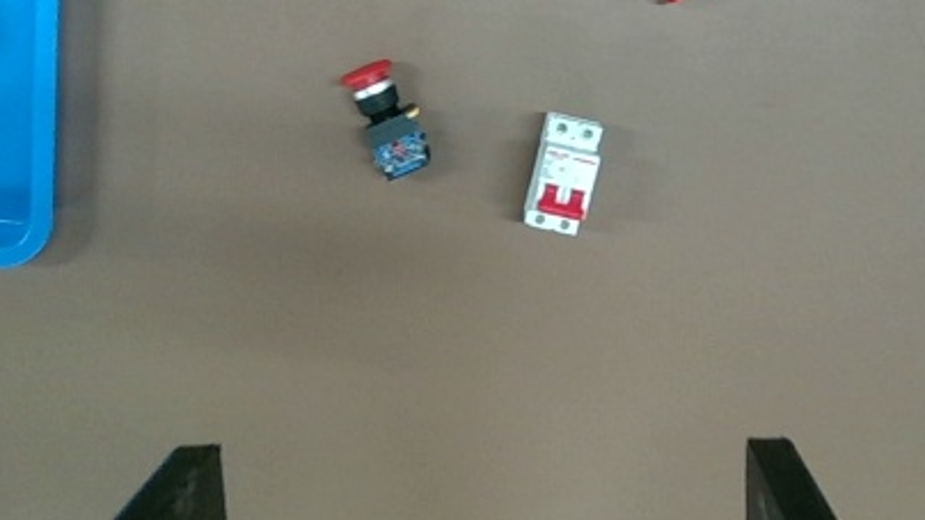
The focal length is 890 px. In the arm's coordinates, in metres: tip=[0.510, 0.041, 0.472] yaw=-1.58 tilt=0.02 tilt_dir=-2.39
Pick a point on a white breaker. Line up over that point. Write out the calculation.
White breaker: at (566, 170)
Going straight down, the gripper lands at: (511, 130)
Offset right in the image ≈ 0.036 m
Offset up in the image ≈ -0.018 m
Image right, in the arm's axes = (cos(yaw), sin(yaw)) = (cos(-1.58), sin(-1.58)) = (-0.009, -1.000)
Image up, in the arm's axes = (-sin(yaw), cos(yaw)) = (1.000, -0.009)
Move = offset right · image right + offset up · image up = 0.036 · (-0.009, -1.000) + (-0.018) · (1.000, -0.009) = (-0.018, -0.036) m
New position = tip + move = (0.510, 0.041) + (-0.018, -0.036) = (0.492, 0.005) m
Distance to move = √((-0.018)² + (-0.036)²) = 0.040 m
Already lined up (within 0.02 m)? 0.040 ≥ 0.02, so no
